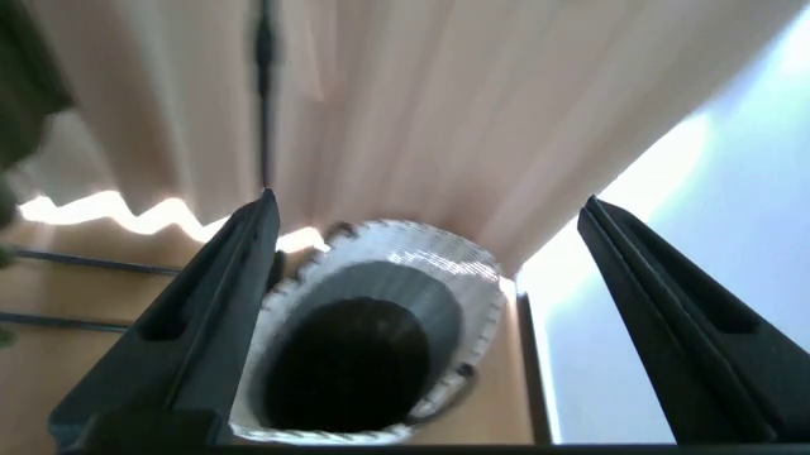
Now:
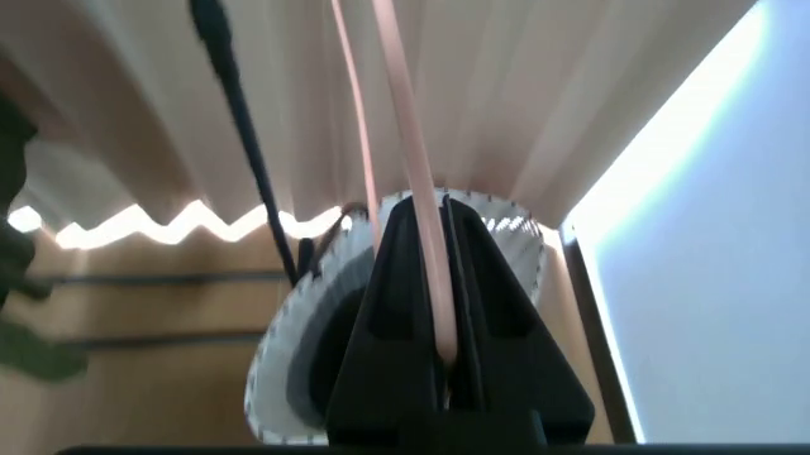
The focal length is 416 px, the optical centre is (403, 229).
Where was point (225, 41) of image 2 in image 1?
[269, 62]
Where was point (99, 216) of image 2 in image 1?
[73, 195]
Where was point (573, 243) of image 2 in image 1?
[524, 296]
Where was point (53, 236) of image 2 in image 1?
[19, 206]
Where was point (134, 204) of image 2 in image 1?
[113, 190]
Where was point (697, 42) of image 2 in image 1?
[647, 137]
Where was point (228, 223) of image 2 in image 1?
[203, 224]
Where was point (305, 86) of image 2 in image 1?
[311, 110]
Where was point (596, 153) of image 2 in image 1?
[555, 215]
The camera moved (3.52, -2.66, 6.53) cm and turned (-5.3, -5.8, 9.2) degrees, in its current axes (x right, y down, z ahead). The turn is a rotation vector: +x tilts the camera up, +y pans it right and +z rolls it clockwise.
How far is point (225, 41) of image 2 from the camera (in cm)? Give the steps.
In image 1: (269, 62)
Lens distortion: small
With the camera's turn undone = (269, 62) rotated by (5.3, 5.8, -9.2) degrees = (282, 42)
Disparity in x = 282 − 225 = 57 px
Pixels from centre = 282 − 403 = -121 px
Depth = (focal length × move right − pixels from centre × move ahead) / disparity = (416 × 3.52 − (-121) × 6.53) / 57 = (1464.32 − (-790.13)) / 57 = 2254.45 / 57 = 39.6 cm
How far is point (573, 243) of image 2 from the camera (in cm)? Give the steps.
In image 1: (524, 296)
Lens distortion: small
With the camera's turn undone = (524, 296) rotated by (5.3, 5.8, -9.2) degrees = (576, 235)
Disparity in y = 235 − 243 = -8 px, too small to triangulate
Estimated depth ≈ 112.5 cm
